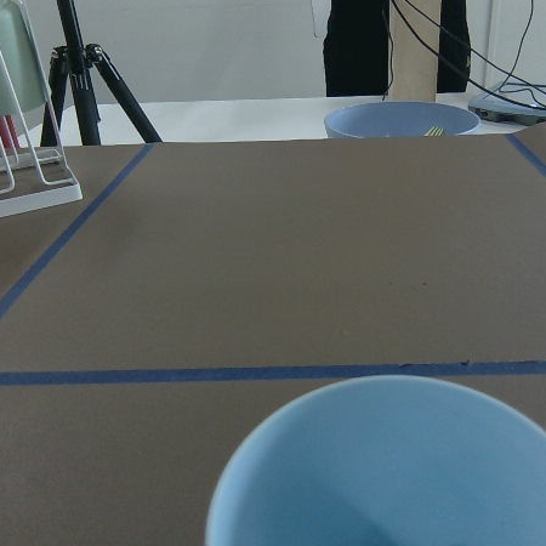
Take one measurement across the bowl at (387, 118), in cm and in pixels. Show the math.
Real size ~ 19.8 cm
Opposite edges: (324, 121), (477, 116)
Size in pixels = sqrt((477 - 324)**2 + (121 - 116)**2) = 153 px
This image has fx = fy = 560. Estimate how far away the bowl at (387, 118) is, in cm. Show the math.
Depth = focal length * real size / size in pixels = 560 * 19.8 / 153 = 72.5 cm
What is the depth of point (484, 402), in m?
0.15
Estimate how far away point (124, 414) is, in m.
0.26
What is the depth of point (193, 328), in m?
0.32
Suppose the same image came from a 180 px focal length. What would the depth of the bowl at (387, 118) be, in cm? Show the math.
Depth = focal length * real size / size in pixels = 180 * 19.8 / 153 = 23.3 cm
